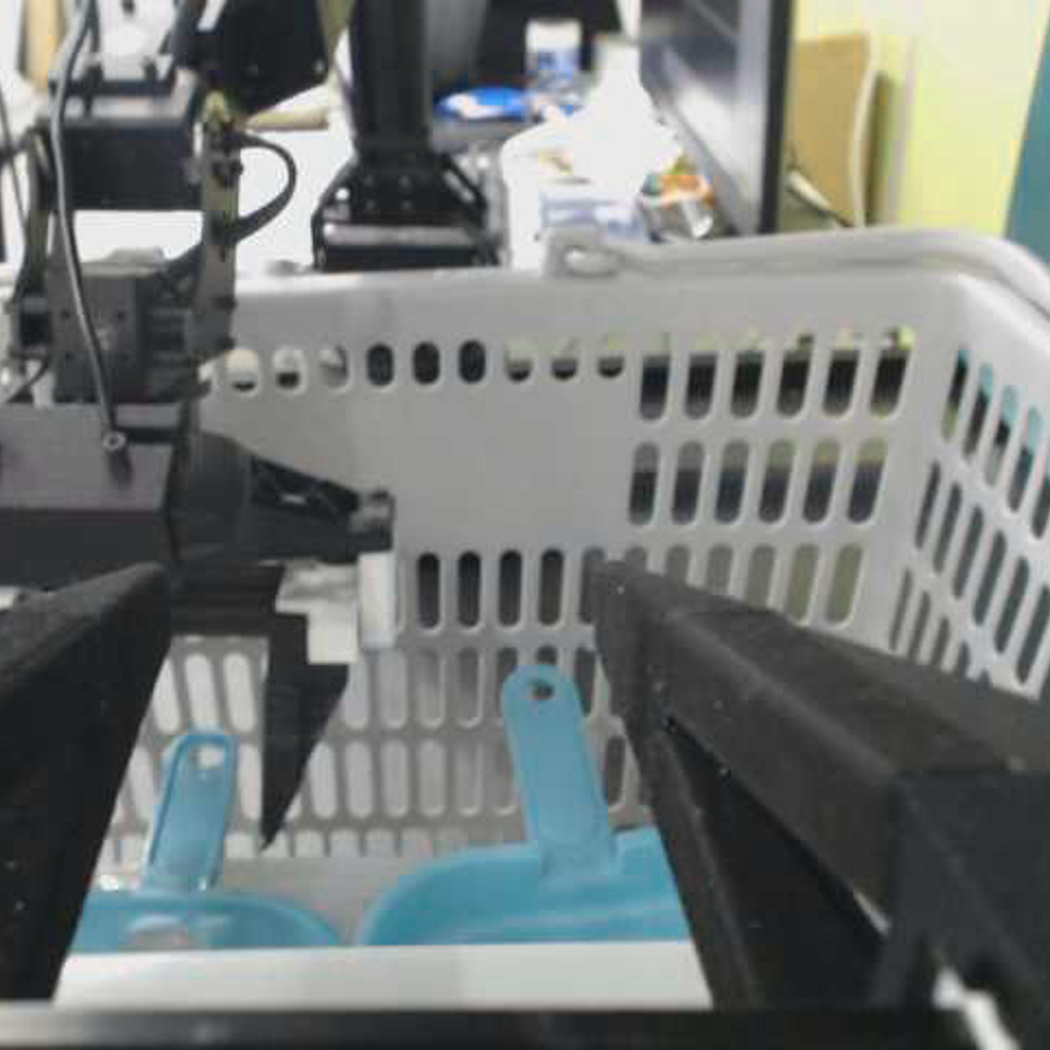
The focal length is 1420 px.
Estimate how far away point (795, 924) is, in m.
0.119
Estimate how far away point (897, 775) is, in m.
0.091
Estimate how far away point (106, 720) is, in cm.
14.8
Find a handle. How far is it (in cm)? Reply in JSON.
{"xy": [565, 808], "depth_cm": 39.2}
